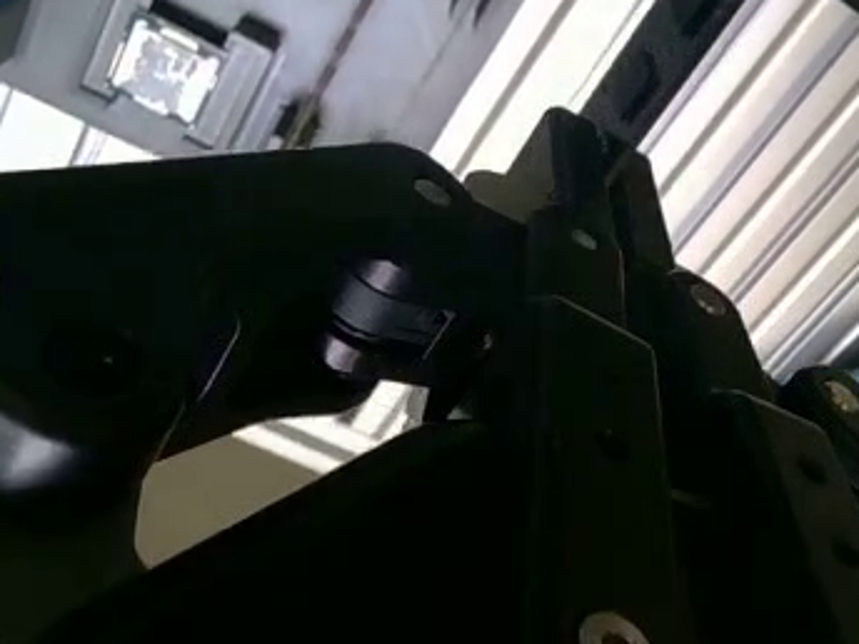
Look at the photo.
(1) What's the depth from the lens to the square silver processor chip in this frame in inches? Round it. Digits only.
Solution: 15
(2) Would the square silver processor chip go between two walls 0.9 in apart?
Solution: nope
